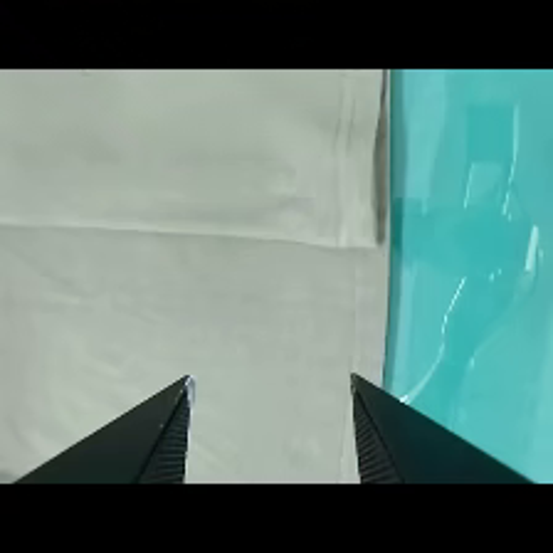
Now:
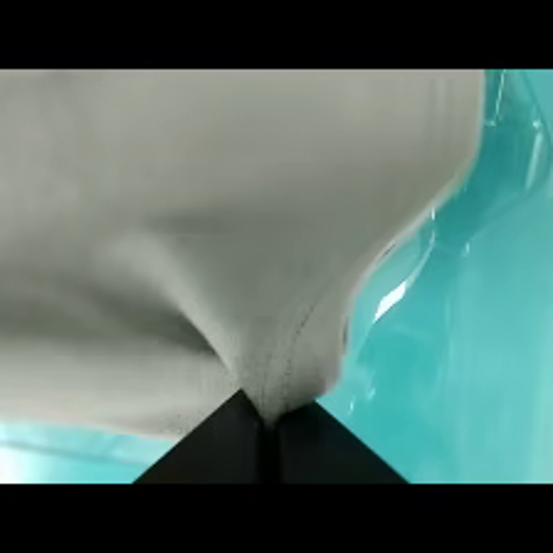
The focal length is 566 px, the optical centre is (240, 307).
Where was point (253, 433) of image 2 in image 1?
on the gripper
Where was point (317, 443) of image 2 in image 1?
on the gripper
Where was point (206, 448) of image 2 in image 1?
on the gripper
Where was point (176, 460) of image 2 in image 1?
on the gripper
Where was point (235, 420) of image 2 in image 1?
on the gripper
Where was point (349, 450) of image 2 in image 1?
on the gripper
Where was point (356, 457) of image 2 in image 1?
on the gripper
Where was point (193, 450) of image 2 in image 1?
on the gripper
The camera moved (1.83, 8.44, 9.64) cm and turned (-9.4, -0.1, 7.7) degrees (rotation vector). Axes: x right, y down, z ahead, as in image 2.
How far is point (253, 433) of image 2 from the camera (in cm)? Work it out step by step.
Same point in image 1: it moves with the camera, so can't triangulate
Estimated depth ≈ 12.8 cm
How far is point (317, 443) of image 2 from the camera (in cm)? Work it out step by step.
Same point in image 1: it moves with the camera, so can't triangulate
Estimated depth ≈ 12.4 cm
